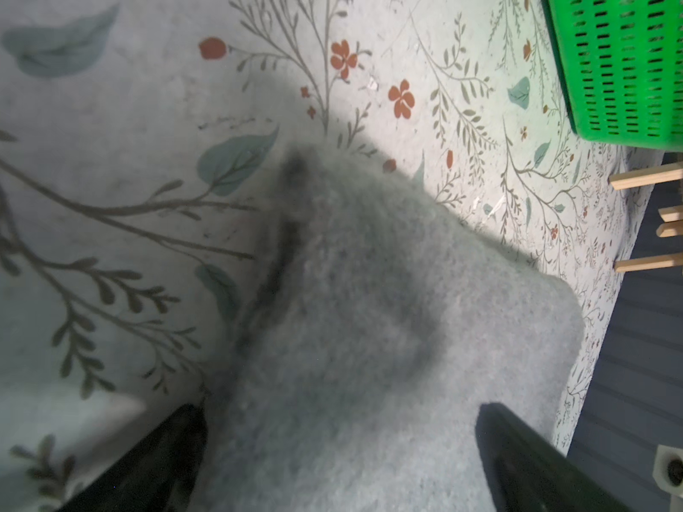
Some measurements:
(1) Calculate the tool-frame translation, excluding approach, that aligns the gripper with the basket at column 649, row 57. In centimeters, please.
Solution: 19.1 right, 10.9 up
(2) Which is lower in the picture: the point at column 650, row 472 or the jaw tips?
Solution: the point at column 650, row 472
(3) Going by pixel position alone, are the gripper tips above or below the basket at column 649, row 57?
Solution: below
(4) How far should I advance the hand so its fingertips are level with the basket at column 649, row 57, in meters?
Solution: 0.145
